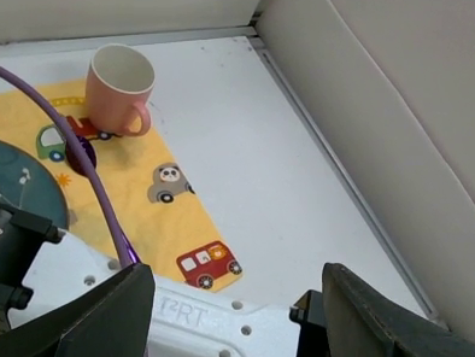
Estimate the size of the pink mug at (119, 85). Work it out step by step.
Actual span ≈ 11.6 cm
Edge pixels: (115, 133), (124, 46)
Span in pixels = sqrt((124 - 115)^2 + (133 - 46)^2) = 87 px
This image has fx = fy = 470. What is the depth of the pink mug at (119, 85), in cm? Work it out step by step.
Distance from the camera = focal length * actual span / span in pixels = 470 * 11.6 / 87 = 62.7 cm
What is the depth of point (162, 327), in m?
0.29
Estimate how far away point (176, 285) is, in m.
0.31
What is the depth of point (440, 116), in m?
0.73
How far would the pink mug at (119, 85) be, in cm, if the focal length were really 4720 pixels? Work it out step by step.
Distance from the camera = focal length * actual span / span in pixels = 4720 * 11.6 / 87 = 629.3 cm
